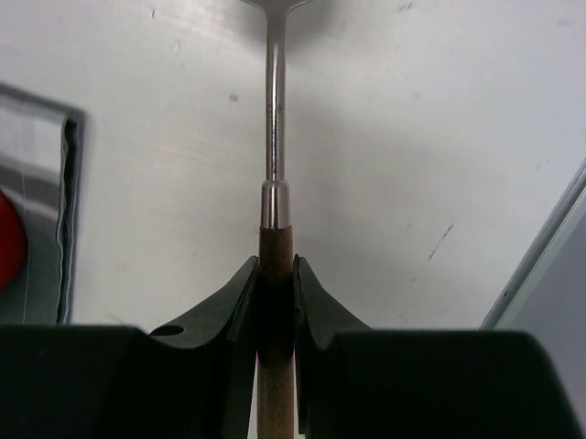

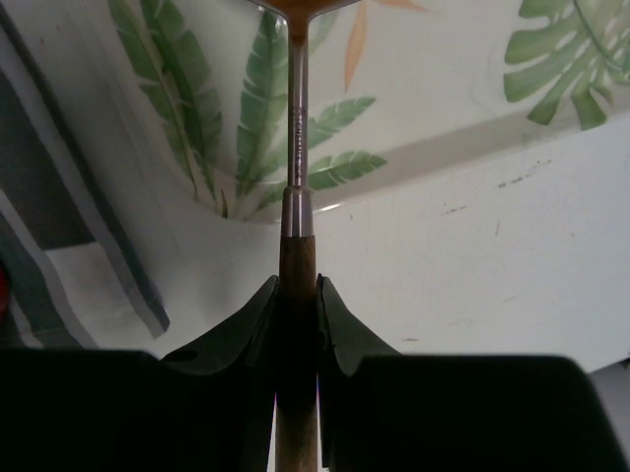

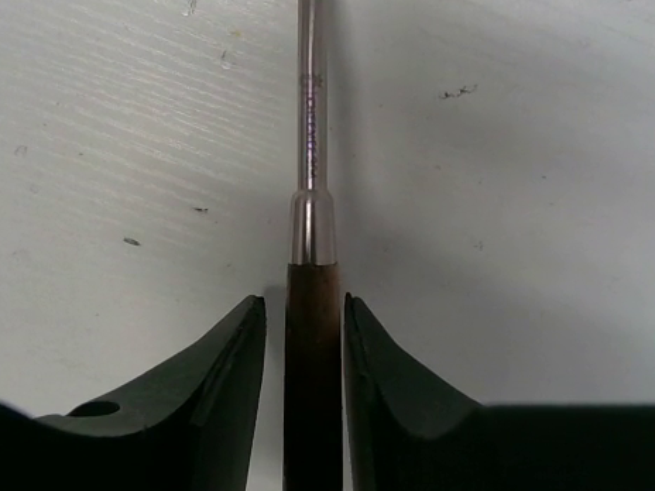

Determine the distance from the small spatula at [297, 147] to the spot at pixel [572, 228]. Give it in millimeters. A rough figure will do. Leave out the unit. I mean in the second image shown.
220
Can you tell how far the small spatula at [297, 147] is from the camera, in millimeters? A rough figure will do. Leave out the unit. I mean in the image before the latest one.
118
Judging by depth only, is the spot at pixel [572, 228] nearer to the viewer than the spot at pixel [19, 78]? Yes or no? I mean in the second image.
no
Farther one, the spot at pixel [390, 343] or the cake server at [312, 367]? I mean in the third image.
cake server at [312, 367]
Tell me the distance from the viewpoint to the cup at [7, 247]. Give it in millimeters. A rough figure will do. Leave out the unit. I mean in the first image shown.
186
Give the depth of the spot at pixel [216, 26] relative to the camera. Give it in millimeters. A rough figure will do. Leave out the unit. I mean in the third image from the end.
166
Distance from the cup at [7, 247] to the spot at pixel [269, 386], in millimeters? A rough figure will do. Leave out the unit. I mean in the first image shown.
162
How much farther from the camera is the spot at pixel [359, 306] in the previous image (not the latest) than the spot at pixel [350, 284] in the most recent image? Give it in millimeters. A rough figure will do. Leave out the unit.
86
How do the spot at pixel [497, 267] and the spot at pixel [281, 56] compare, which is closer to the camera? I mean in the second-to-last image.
spot at pixel [281, 56]
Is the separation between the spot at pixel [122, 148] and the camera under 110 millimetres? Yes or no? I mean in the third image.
no
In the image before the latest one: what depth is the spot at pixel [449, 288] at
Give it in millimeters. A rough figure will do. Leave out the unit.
251
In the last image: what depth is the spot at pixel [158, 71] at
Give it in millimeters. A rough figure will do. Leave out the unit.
130
